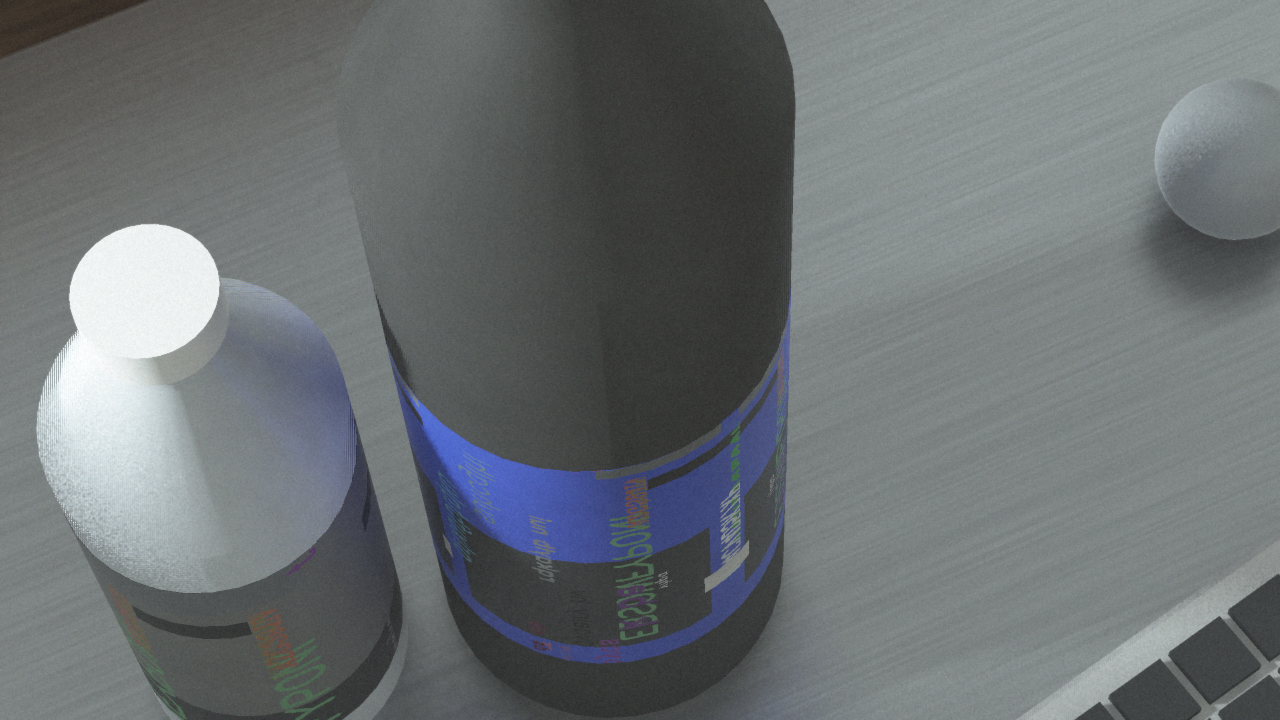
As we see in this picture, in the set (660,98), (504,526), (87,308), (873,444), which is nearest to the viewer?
(660,98)

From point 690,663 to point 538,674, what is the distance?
3.7 cm

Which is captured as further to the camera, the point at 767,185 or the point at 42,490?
the point at 42,490

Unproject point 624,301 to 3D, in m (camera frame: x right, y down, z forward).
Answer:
(-0.003, -0.011, 0.591)

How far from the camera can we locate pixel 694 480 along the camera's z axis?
0.679 m

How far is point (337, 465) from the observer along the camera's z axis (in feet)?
2.245

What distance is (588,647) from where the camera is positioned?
2.471ft

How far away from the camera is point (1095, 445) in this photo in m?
0.827

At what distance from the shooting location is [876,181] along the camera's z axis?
0.862 meters

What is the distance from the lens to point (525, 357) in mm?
611

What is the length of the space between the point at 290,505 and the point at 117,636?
0.509 ft

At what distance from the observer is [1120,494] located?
0.820 meters

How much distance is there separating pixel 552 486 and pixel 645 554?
45mm

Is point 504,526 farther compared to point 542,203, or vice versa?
point 504,526

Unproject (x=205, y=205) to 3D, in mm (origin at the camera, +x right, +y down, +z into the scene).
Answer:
(-118, -42, 865)

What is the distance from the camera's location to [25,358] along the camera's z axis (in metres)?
0.847

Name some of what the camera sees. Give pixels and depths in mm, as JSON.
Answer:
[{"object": "ball", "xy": [1223, 158], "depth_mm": 817}]

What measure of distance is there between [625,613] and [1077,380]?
16.5 cm
